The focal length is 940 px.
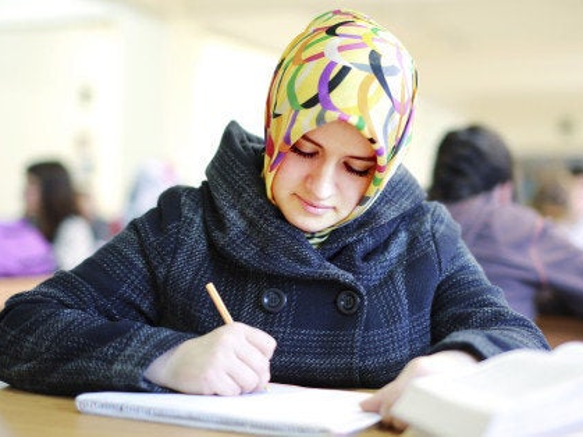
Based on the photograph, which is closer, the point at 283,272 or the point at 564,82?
the point at 283,272

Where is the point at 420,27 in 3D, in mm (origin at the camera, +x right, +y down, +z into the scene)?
(1277, -1888, 9278)

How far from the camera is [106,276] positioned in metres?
1.16

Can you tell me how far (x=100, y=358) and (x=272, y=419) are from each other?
27 centimetres

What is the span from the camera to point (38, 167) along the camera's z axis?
13.9ft

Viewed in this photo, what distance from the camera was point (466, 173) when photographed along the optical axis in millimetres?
2560

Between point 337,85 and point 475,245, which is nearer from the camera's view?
point 337,85

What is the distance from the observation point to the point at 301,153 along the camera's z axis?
1.14 metres

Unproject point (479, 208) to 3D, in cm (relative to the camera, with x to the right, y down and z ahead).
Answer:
(49, -3, 247)

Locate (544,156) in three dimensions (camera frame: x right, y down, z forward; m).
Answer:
(4.26, -1.04, 15.78)

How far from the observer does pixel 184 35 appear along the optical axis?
26.5 feet

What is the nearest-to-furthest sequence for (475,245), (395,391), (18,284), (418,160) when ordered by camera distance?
(395,391) → (475,245) → (18,284) → (418,160)

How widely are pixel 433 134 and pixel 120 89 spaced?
8.13 meters

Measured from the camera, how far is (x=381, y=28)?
3.81 ft

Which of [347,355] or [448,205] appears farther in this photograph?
[448,205]

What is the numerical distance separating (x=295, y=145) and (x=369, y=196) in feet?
0.35

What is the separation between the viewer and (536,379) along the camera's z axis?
0.72m

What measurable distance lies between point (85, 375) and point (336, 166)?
0.37 m

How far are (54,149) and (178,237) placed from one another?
27.7 feet

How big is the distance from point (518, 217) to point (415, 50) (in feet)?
27.8

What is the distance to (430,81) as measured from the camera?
12.2 meters

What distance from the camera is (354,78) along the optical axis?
1.08 meters

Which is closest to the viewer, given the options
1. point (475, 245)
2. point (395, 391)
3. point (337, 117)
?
point (395, 391)
